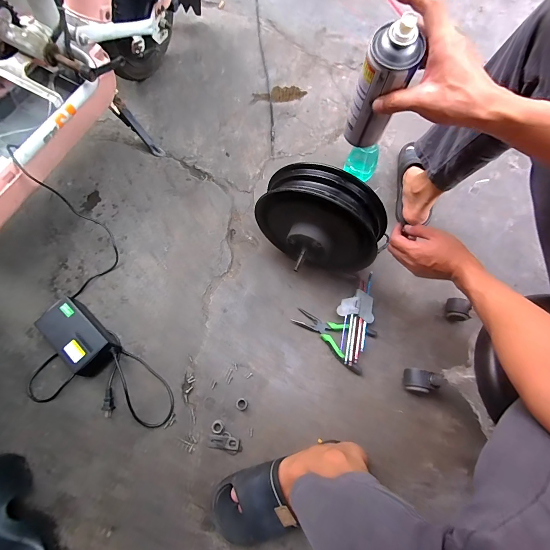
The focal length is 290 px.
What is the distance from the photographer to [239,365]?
63.2 centimetres

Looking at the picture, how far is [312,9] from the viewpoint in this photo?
107.7 cm

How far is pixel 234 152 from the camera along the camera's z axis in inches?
33.67

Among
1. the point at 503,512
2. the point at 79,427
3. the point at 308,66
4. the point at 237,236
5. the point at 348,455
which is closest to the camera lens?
the point at 503,512

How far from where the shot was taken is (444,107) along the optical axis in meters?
0.33

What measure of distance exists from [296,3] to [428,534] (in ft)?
4.91

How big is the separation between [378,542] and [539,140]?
428 millimetres

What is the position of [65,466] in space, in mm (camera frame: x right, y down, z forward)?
(-399, 365, 547)

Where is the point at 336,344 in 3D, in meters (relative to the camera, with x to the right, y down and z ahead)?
(0.138, 0.154, 0.641)

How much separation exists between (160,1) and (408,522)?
115.0 centimetres

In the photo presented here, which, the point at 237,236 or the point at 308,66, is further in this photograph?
the point at 308,66

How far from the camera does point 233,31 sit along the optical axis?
41.35 inches

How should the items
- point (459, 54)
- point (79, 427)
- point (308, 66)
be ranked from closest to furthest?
point (459, 54) → point (79, 427) → point (308, 66)

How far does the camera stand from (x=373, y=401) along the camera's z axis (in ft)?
2.00

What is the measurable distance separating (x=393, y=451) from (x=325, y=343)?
0.804ft

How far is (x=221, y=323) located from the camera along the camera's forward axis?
0.67 metres

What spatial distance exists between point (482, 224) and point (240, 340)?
0.72m

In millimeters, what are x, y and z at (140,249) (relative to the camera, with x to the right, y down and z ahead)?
(-341, -65, 730)

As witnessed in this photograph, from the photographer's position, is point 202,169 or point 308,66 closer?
point 202,169

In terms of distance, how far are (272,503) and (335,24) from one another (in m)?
1.44

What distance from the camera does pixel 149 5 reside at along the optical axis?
766 millimetres

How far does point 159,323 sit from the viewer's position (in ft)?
2.16
